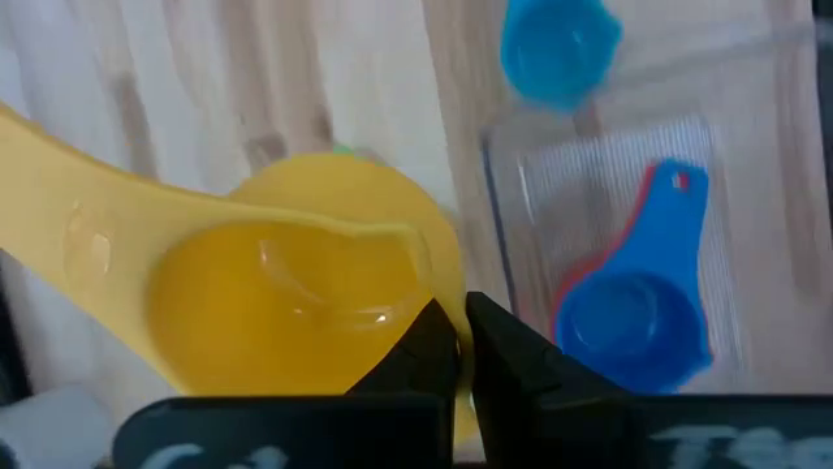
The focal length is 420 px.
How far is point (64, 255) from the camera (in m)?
0.098
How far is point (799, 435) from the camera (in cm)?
3.5
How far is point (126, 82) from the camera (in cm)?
37.5
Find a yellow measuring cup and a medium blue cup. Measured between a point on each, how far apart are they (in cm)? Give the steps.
Yellow measuring cup: at (258, 295), depth ≈ 12.7 cm
Medium blue cup: at (562, 33), depth ≈ 27.7 cm
Gap across the image ≈ 21.0 cm
Depth gap = 27.7 - 12.7 = 15.0 cm
Total distance = sqrt(gap across the image^2 + depth gap^2) = sqrt(21.0^2 + 15.0^2) = 25.8 cm
